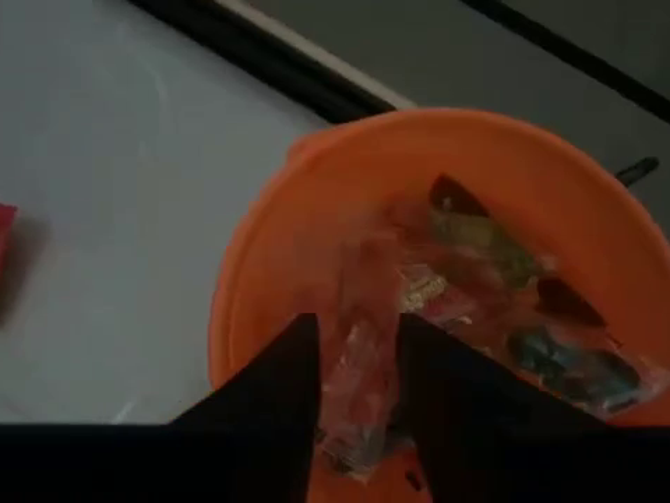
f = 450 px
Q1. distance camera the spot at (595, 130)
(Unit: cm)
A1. Approx. 130.2 centimeters.

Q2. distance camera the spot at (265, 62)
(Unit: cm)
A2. Approx. 26.3 centimeters.

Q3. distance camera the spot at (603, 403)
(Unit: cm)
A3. Approx. 14.4 centimeters.

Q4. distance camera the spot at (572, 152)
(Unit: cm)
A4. Approx. 15.3 centimeters.

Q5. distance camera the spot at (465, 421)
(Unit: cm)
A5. Approx. 6.9 centimeters.

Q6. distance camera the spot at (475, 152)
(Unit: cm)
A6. Approx. 16.8 centimeters.

